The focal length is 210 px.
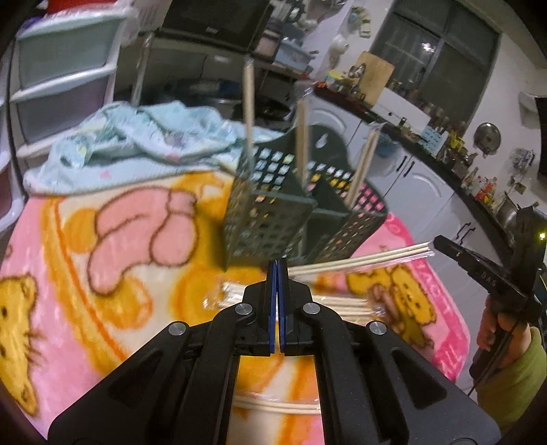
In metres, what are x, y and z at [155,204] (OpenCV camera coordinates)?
(-0.158, -0.019, 0.252)

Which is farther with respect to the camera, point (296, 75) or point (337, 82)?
point (337, 82)

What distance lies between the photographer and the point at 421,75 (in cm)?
125.5

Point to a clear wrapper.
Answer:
(359, 263)

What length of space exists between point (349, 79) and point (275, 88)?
2.072 feet

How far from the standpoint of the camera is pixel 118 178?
24.9 centimetres

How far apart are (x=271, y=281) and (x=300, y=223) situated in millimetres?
112

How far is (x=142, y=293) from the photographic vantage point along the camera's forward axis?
167 mm

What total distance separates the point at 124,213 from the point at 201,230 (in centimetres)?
10.7

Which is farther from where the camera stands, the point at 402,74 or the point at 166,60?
the point at 402,74

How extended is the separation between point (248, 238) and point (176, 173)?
19.2cm

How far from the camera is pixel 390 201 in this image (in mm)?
1330

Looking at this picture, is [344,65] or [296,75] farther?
[344,65]

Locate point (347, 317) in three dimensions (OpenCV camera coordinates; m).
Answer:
(0.092, 0.123, 0.230)

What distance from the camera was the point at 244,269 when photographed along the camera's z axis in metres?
0.237

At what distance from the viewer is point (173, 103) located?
0.393 meters

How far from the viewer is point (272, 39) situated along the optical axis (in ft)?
2.309

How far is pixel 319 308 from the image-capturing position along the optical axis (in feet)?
0.249
